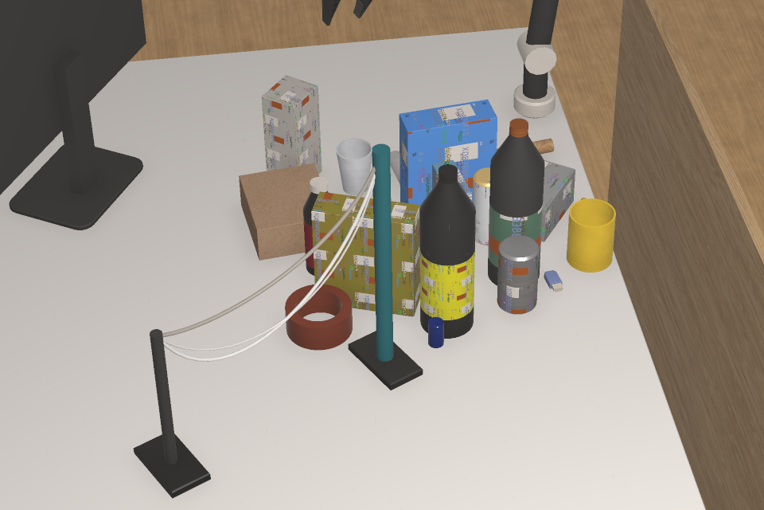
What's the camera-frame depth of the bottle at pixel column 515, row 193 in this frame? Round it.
about 3.1 metres
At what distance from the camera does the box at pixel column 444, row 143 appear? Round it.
about 3.2 metres
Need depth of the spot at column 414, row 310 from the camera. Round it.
about 3.2 metres
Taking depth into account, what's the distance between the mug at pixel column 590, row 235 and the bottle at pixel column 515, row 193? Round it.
about 0.2 metres
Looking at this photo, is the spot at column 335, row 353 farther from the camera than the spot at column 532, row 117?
no
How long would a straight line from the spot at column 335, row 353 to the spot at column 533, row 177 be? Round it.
about 0.4 metres
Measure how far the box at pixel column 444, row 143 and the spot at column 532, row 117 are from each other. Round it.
about 0.4 metres
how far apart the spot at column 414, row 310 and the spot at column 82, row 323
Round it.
about 0.5 metres
